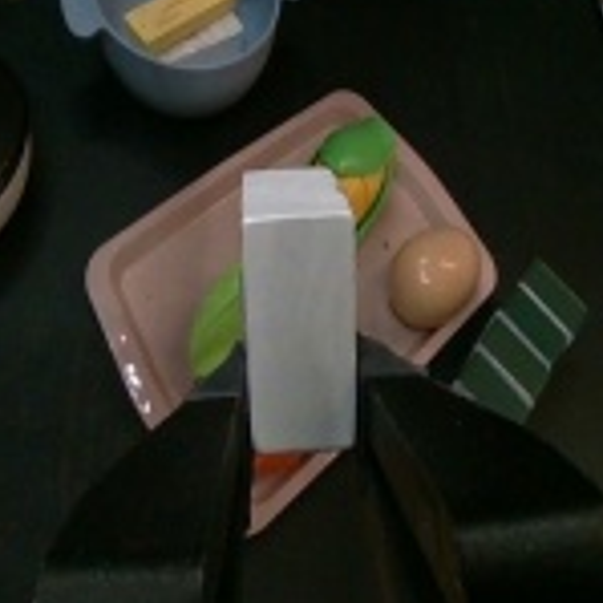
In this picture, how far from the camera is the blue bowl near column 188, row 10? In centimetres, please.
Approximately 43.0 centimetres.
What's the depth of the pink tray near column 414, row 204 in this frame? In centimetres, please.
Approximately 43.0 centimetres.
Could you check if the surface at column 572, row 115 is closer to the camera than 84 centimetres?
Yes.
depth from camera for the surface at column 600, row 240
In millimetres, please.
Approximately 460 millimetres.
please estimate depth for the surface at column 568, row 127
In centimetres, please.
Approximately 50.0 centimetres.
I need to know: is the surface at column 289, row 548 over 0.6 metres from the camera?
No.
